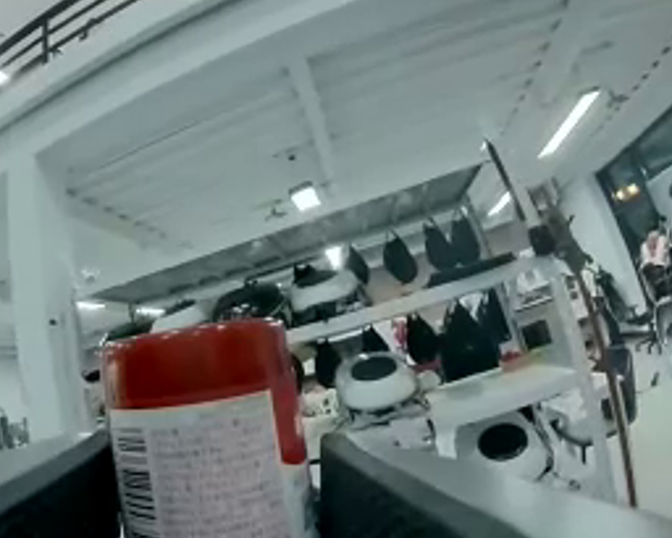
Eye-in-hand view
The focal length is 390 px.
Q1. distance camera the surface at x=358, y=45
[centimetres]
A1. I'd say 212.5 cm.

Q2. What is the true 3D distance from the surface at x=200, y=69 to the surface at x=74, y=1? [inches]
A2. Close to 57.9 in.

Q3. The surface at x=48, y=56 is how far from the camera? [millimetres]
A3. 1922 mm, roughly.

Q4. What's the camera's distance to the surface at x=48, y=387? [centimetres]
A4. That's 136.7 cm.

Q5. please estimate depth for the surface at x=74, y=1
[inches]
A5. The surface at x=74, y=1 sits about 76.3 in away.

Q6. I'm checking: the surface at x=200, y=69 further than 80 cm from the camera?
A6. Yes.

